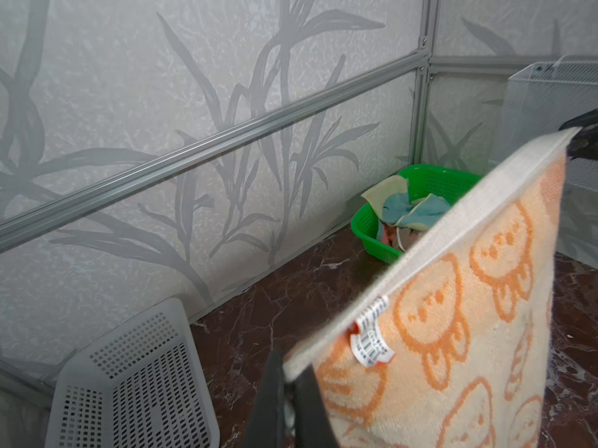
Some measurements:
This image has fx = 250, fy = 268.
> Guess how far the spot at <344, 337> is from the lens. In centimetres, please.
Roughly 9.8 cm
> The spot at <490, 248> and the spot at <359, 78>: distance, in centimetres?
Roughly 62.5 cm
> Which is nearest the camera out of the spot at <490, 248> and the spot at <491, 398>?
The spot at <490, 248>
